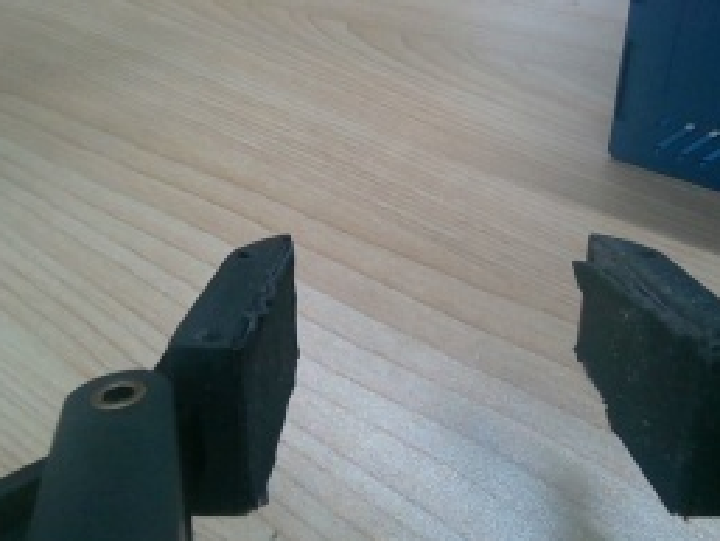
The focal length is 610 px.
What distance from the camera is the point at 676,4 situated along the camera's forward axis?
0.140m

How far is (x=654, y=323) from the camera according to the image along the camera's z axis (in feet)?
0.253

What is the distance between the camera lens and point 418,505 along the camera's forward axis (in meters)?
0.128

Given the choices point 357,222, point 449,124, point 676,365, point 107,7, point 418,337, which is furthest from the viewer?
point 107,7

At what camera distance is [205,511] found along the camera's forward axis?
76mm

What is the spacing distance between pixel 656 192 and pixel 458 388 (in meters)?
0.085

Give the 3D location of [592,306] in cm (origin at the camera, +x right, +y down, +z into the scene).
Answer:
(3.7, 0.6, 9.5)

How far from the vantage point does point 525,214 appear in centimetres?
17.5

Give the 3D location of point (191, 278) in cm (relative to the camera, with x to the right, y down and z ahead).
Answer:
(-4.9, 0.2, 18.2)

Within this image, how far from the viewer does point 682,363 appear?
71mm

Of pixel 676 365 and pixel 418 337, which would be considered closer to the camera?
pixel 676 365

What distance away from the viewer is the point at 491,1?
0.258 m

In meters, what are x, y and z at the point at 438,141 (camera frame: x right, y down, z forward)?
(0.027, -0.044, 0.203)

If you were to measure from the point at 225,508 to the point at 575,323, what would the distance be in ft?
0.337

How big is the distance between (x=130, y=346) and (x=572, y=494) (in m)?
0.118

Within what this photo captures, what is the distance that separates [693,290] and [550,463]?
63 millimetres

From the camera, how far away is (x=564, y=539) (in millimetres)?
119

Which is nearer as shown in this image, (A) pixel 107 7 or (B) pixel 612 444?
(B) pixel 612 444

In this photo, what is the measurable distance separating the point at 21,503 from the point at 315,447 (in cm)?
8.2

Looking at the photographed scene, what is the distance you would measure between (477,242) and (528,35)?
11.3cm

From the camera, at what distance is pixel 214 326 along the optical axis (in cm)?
7.4

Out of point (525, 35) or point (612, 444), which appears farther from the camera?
point (525, 35)

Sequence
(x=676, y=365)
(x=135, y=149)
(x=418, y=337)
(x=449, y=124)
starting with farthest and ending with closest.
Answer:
(x=135, y=149), (x=449, y=124), (x=418, y=337), (x=676, y=365)
